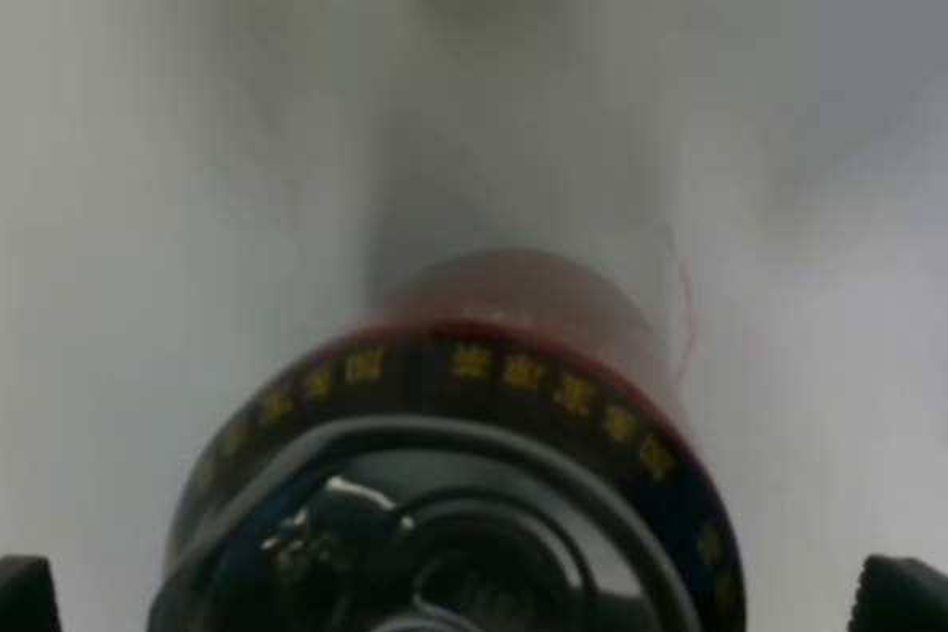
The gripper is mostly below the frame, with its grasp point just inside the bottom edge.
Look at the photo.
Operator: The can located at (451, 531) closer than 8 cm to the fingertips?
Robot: yep
